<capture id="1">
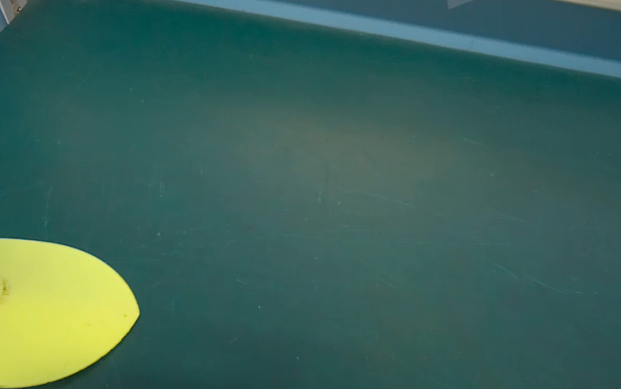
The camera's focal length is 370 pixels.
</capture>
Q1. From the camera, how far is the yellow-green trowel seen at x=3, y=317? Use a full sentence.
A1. The camera is separated from the yellow-green trowel seen at x=3, y=317 by 14.3 cm.

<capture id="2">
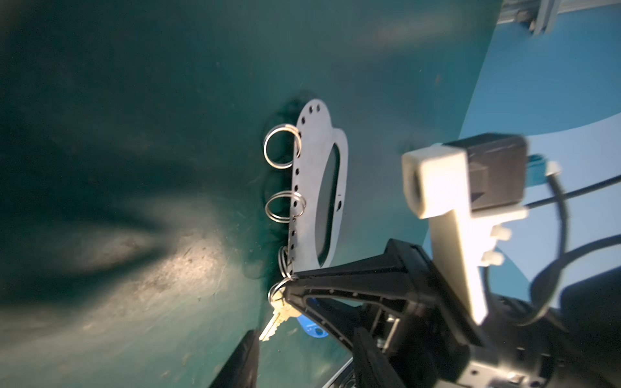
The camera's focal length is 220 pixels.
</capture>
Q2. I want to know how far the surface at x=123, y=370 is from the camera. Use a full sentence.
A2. In camera coordinates, the surface at x=123, y=370 has a depth of 10.2 cm.

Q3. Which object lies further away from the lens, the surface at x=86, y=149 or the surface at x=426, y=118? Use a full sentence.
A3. Looking at the surface at x=86, y=149 and the surface at x=426, y=118, the one further back is the surface at x=426, y=118.

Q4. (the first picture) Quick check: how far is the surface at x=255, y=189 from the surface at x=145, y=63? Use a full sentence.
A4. The actual distance between the surface at x=255, y=189 and the surface at x=145, y=63 is close to 15.9 cm.

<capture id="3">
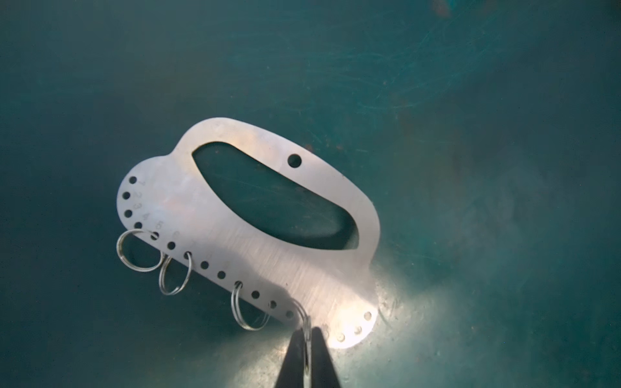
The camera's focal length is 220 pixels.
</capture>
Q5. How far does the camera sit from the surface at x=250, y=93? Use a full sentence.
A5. Seen from the camera, the surface at x=250, y=93 lies at a depth of 12.9 cm.

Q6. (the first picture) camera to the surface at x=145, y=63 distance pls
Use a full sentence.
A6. The surface at x=145, y=63 is at a depth of 31.1 cm.

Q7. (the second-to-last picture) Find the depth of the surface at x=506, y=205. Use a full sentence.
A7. The camera sees the surface at x=506, y=205 at a depth of 10.0 cm.

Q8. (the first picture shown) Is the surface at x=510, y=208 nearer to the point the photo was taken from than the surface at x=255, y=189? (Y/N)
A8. N

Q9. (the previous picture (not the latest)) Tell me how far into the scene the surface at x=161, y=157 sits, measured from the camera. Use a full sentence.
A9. Judging by eye, the surface at x=161, y=157 is 9.0 cm from the camera.

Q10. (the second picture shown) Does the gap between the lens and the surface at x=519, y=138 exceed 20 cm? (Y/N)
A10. N

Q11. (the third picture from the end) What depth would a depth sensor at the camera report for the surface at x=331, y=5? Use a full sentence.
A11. The surface at x=331, y=5 lies at roughly 38.1 cm from the camera.

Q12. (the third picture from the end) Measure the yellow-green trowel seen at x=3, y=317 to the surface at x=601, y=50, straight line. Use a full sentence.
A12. A straight line from the yellow-green trowel seen at x=3, y=317 to the surface at x=601, y=50 would be 51.6 cm long.

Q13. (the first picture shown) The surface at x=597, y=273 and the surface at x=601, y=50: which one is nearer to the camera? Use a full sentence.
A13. From the camera's viewpoint, the closer of the surface at x=597, y=273 and the surface at x=601, y=50 is the surface at x=597, y=273.

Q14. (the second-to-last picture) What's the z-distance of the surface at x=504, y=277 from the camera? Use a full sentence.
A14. The depth at the surface at x=504, y=277 is 52.3 cm.

